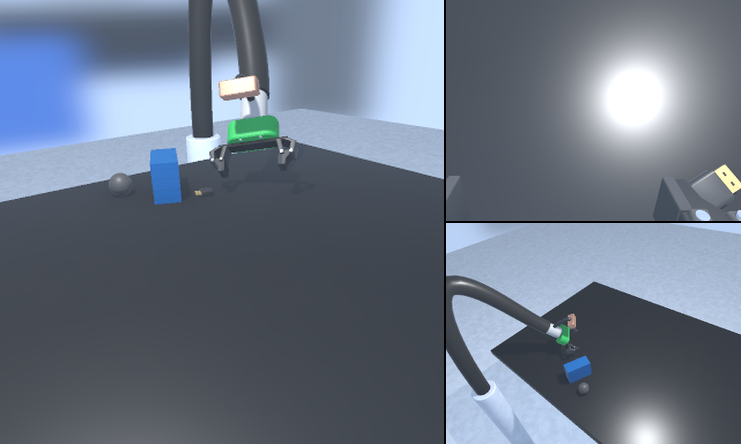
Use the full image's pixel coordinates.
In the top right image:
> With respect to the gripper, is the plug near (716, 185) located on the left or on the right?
Right.
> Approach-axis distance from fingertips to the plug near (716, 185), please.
2.0cm.
